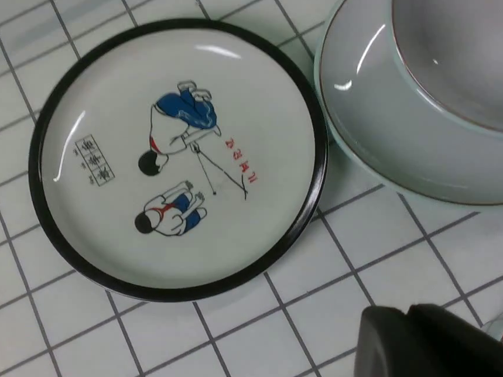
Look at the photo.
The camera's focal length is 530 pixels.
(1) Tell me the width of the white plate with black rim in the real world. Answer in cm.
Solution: about 18.6 centimeters
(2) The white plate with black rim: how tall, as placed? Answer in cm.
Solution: about 2.2 centimeters
